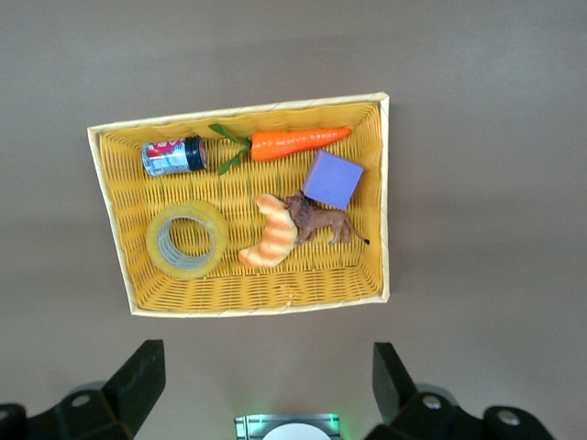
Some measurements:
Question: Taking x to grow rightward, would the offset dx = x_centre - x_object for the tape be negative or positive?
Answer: positive

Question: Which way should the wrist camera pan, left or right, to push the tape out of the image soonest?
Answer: right

